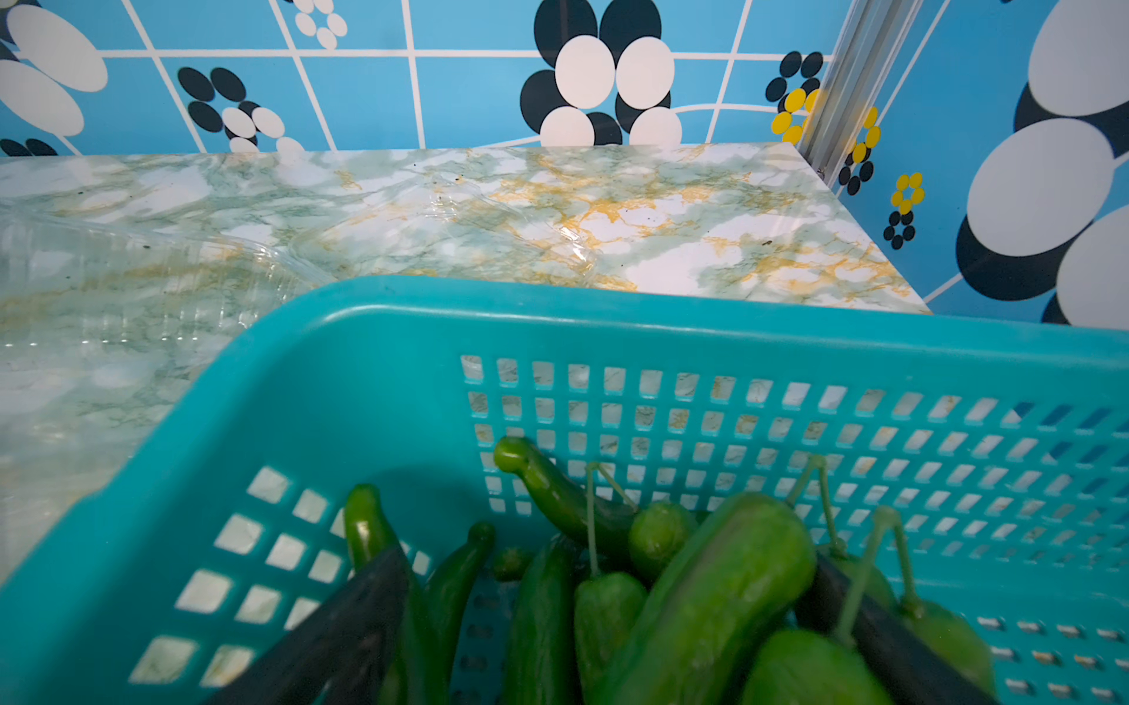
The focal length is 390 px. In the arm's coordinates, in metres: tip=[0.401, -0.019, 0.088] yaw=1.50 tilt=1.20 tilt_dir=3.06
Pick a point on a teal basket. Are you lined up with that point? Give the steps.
Teal basket: at (966, 422)
Spot straight below the gripper: (577, 628)
Offset right in the image: about 0.110 m
Offset up in the image: about 0.036 m
Image right, in the arm's axes = (cos(yaw), sin(yaw)) = (cos(1.50), sin(1.50)) = (0.071, 0.997)
Image up, in the arm's axes = (-sin(yaw), cos(yaw)) = (-0.997, 0.071)
Move = offset right * image right + offset up * image up = 0.110 * (0.071, 0.997) + 0.036 * (-0.997, 0.071) = (-0.028, 0.112) m
Goal = tip + move = (0.401, -0.019) + (-0.028, 0.112) = (0.373, 0.093) m
Distance to move = sqrt((-0.028)^2 + 0.112^2) = 0.115 m
Lined up (within 0.02 m)? 0.115 >= 0.02, so no
